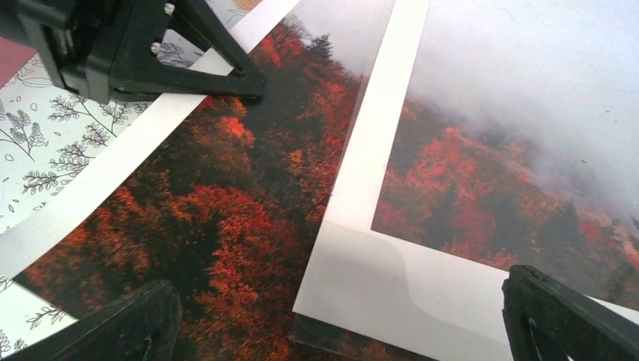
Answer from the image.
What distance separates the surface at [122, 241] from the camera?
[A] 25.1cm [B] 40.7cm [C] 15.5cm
C
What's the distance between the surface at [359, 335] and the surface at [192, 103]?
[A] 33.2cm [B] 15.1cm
B
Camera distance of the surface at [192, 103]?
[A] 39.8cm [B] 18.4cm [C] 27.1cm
B
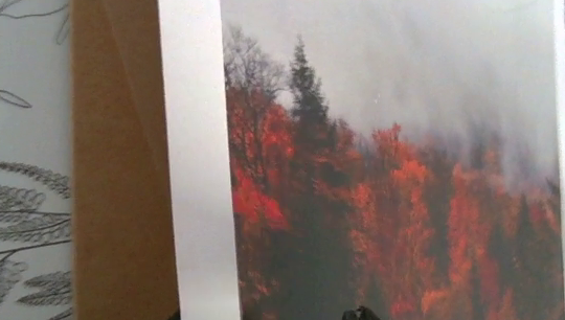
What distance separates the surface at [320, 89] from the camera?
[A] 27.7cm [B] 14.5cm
B
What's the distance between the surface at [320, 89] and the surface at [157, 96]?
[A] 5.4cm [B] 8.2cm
A
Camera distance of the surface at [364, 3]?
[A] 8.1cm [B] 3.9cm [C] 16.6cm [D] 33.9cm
C
